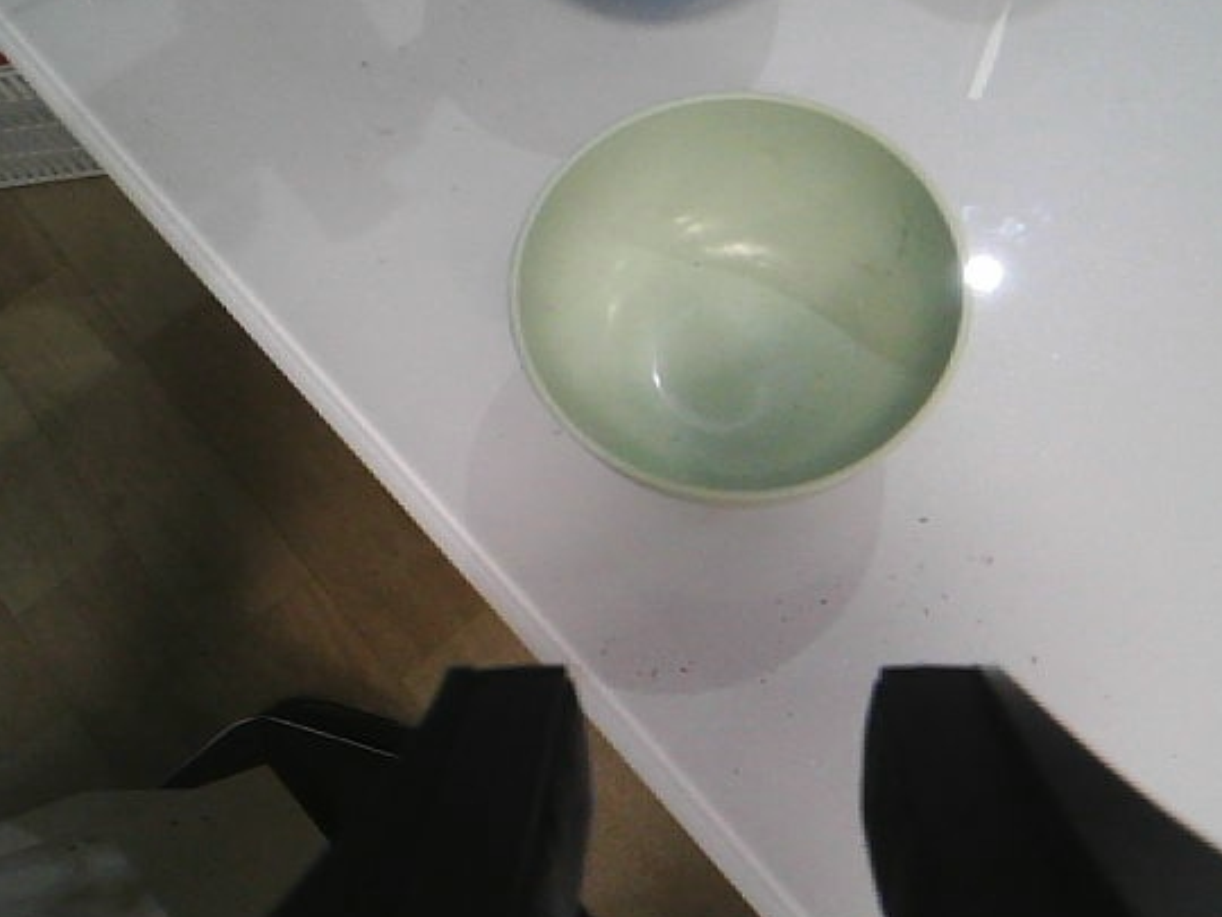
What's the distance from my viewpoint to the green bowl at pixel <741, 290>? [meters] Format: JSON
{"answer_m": 0.37}
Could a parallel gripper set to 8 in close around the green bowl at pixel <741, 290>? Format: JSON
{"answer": true}
